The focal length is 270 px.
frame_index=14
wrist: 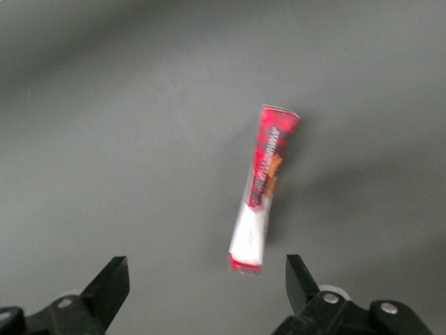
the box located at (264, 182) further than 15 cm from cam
yes

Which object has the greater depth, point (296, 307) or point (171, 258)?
The more distant is point (171, 258).

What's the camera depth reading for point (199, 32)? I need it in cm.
It's about 38.7 cm away.

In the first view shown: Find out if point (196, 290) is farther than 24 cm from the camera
yes

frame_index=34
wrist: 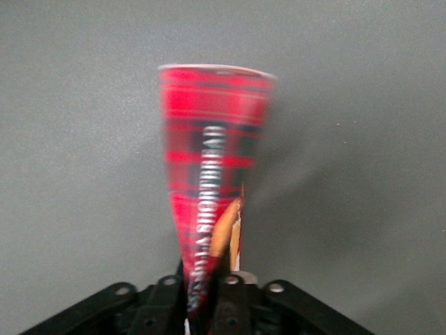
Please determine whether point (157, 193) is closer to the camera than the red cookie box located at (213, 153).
no

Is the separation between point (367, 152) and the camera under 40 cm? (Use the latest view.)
yes

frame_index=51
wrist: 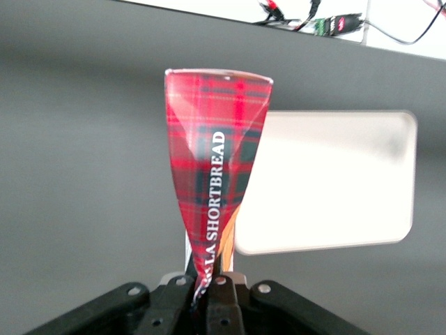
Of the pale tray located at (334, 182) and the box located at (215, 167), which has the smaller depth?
The box is in front.

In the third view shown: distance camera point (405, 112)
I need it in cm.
Roughly 54.5 cm from the viewpoint.

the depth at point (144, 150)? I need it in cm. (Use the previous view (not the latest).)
Estimated at 20.2 cm.

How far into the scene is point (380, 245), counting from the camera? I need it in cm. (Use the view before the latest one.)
Looks like 22.3 cm.

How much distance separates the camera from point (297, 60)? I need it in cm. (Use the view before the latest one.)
Estimated at 19.5 cm.

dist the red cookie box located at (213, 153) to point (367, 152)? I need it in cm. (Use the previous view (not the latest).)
Roughly 13.7 cm in a straight line.

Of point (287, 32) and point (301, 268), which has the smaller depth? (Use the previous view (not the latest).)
Point (287, 32) sits closer.

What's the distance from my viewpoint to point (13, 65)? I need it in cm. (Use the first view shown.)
Somewhere near 42.9 cm.

